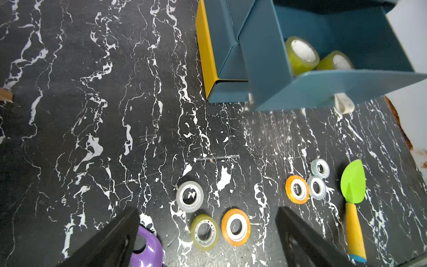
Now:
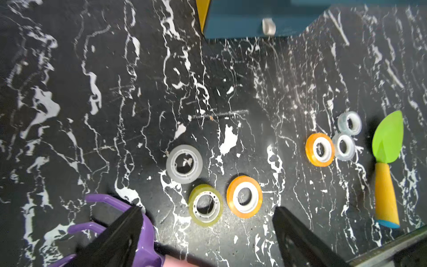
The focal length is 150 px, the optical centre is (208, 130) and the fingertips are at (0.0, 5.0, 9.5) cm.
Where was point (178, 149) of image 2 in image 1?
[185, 184]
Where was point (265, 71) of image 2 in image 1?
[252, 125]
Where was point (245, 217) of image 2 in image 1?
[236, 245]
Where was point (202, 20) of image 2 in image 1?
[208, 91]
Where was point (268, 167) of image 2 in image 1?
[255, 202]
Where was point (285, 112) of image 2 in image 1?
[268, 157]
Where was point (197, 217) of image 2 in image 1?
[198, 242]
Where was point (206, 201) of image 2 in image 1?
[205, 229]
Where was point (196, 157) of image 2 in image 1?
[198, 191]
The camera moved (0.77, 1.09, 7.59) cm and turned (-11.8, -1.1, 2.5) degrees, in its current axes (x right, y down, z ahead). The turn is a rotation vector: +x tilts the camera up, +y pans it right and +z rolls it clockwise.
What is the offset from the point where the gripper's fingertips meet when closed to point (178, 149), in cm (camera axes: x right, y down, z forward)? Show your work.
Match in image 1: (185, 184)
Lens distortion: small
With the camera's turn undone = (185, 184) rotated by (11.8, 1.1, -2.5) degrees = (191, 152)
Parallax in x = 191 - 178 = 13 px
Pixels from centre = 191 - 208 = -17 px
Depth = (focal length * move right - pixels from centre * move ahead) / parallax = (150 * 0.77 - (-17) * 7.59) / 13 = (115.5 - (-129.03)) / 13 = 244.53 / 13 = 18.8 cm
Right of the camera ≈ -3.9 cm
Down from the camera ≈ 2.2 cm
Offset = (right, down, depth) - fingertips = (-3.9, 2.2, 18.8) - (0.0, 5.0, 9.5) = (-3.9, -2.8, 9.3) cm
Would the fingertips close on that exact spot? no
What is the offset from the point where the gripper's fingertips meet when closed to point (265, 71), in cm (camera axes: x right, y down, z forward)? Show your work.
Match in image 1: (252, 125)
Lens distortion: small, but non-square pixels can throw off triangulation
Estimated depth ≈ 25.5 cm
Right of the camera ≈ 9.7 cm
Down from the camera ≈ -9.5 cm
Offset = (right, down, depth) - fingertips = (9.7, -9.5, 25.5) - (0.0, 5.0, 9.5) = (9.7, -14.5, 16.0) cm
Would the fingertips close on that exact spot? no
